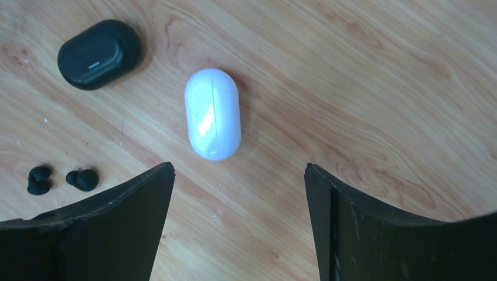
width across the white case located at x=213, y=121: 3.9 cm.
range the black case located at x=100, y=54 to the tabletop located at x=381, y=88: 20.2 cm.
max dimension of the white case located at x=213, y=121: 6.6 cm.
the black case located at x=100, y=54 longest dimension: 6.5 cm.
range to the white case located at x=213, y=121: 17.5 cm.
